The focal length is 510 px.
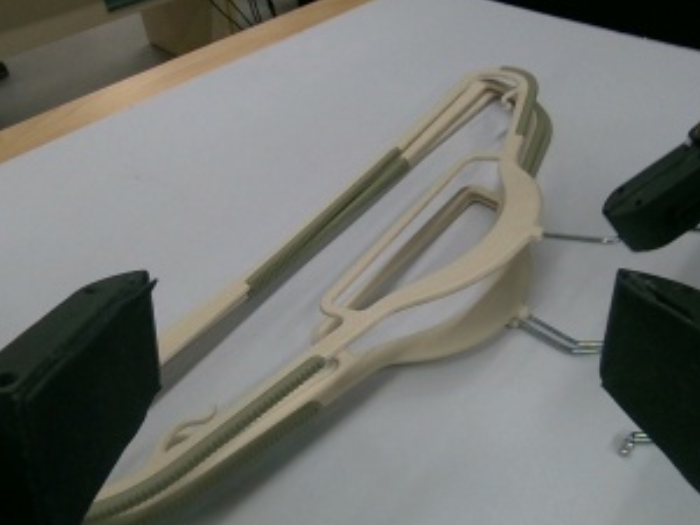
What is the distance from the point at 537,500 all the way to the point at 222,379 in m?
0.143

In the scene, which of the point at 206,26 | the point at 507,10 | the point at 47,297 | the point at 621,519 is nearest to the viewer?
the point at 621,519

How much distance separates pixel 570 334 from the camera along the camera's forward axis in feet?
0.832

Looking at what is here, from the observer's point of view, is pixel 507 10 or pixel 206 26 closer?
pixel 507 10

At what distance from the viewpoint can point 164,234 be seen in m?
0.308

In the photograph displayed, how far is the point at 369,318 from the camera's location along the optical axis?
25.2cm

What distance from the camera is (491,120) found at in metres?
0.393

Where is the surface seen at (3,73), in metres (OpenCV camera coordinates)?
(-1.275, -0.696, 1.782)

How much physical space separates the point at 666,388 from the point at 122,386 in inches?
3.39

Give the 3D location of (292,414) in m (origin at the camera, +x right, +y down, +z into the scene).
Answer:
(-0.025, 0.067, 0.222)

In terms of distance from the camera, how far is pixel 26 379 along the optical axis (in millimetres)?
58

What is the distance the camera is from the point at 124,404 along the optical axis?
8.0 cm

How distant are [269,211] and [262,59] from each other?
22.5cm

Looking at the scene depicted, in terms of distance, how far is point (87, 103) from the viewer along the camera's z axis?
0.465 metres

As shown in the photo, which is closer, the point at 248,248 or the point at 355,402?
the point at 355,402

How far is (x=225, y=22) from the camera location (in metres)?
1.577

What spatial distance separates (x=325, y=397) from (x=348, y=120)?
24.2 cm

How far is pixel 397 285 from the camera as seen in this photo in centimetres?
27.7

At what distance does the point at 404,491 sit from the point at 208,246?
6.96 inches

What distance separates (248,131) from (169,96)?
9.8cm

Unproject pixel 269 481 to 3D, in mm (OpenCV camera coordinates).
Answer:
(-33, 89, 203)

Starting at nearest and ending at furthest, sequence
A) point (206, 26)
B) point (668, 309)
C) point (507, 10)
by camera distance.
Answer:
point (668, 309) → point (507, 10) → point (206, 26)
